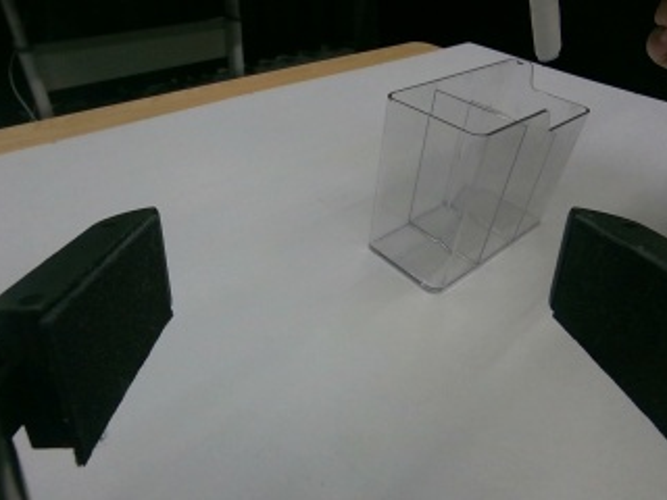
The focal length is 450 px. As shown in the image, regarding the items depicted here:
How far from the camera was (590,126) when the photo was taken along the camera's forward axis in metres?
0.49

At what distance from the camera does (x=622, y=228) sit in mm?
86

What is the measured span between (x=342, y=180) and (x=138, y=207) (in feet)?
0.52

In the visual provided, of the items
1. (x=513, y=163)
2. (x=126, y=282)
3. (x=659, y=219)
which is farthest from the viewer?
(x=659, y=219)

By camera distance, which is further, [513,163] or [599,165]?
[599,165]

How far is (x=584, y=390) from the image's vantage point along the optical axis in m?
0.22

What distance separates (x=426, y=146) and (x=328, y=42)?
2.61 m

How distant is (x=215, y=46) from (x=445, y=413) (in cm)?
193.9

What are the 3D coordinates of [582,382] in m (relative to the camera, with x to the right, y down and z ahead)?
(0.125, 0.067, 0.227)

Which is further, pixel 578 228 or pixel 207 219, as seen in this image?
pixel 207 219

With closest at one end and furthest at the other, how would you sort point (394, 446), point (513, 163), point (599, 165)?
point (394, 446)
point (513, 163)
point (599, 165)

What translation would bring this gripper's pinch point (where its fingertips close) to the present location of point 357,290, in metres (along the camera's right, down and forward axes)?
(0.005, 0.022, 0.159)

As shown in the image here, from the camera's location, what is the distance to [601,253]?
0.09 m

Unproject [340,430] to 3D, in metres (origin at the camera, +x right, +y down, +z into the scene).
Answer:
(0.003, 0.080, 0.200)

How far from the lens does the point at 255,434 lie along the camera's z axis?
7.72 inches

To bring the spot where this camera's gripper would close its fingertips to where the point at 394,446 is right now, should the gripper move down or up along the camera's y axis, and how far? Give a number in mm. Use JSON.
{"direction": "down", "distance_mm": 83}

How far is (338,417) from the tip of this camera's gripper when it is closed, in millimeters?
119

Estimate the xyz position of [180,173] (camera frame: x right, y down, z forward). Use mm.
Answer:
(-123, -61, 363)

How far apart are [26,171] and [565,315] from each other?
0.39 metres

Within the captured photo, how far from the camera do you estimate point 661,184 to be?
39.5 centimetres

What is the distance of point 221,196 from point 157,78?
192.9 centimetres

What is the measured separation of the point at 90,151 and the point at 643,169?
49.2 cm

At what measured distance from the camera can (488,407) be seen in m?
0.21

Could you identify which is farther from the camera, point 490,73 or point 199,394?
point 490,73

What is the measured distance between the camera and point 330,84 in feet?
1.78

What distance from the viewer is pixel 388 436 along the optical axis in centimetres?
19.9

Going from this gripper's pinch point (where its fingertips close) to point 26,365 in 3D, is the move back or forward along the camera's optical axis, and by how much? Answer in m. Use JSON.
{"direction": "back", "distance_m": 0.052}
